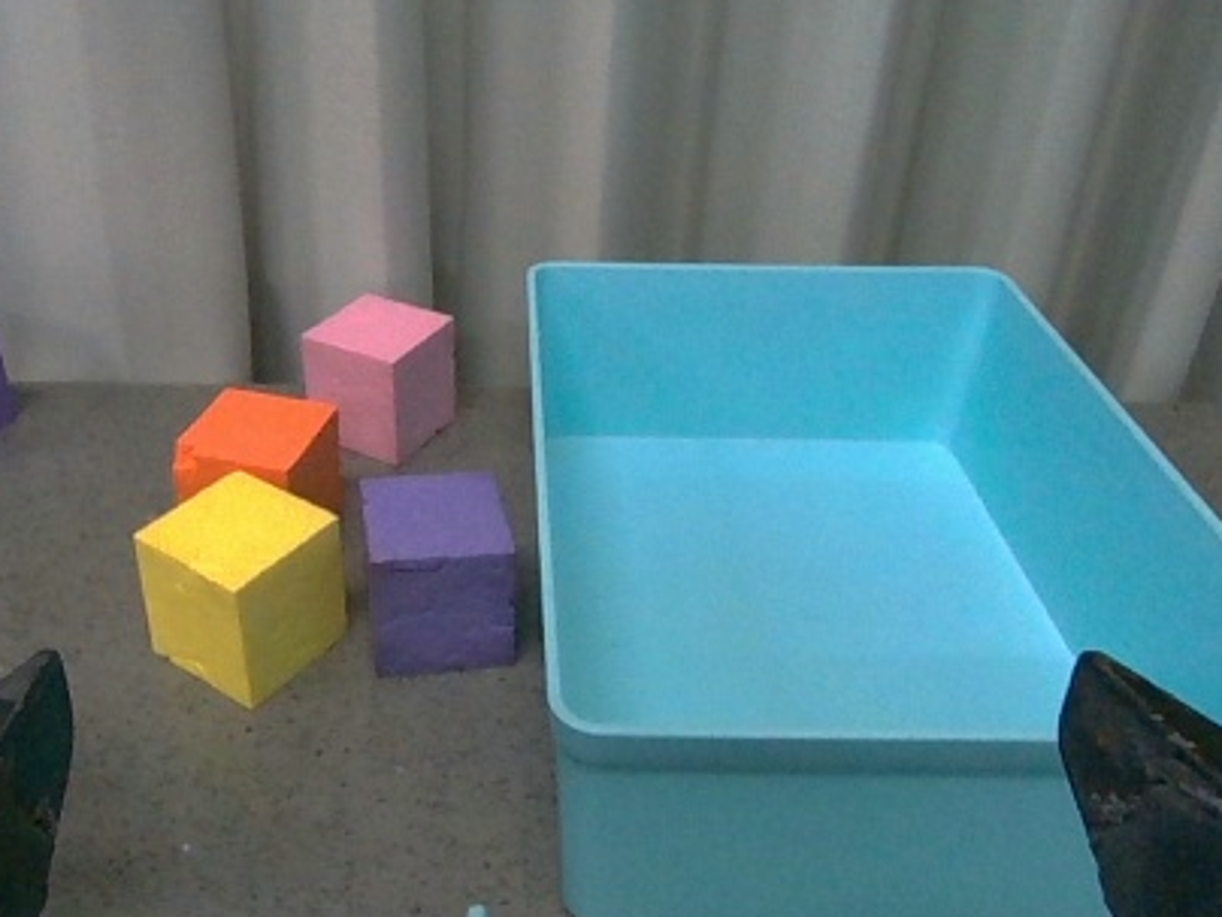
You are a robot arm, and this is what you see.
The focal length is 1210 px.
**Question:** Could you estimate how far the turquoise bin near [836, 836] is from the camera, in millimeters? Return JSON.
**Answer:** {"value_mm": 360}

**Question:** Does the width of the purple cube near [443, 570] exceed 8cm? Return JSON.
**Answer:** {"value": false}

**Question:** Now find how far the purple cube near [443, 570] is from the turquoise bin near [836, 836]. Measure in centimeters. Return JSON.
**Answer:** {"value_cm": 18}

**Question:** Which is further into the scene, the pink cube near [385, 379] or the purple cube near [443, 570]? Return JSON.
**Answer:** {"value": "pink cube"}

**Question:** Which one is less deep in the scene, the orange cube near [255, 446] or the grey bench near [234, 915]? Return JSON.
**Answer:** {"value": "grey bench"}

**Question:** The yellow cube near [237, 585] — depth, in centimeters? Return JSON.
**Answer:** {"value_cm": 46}

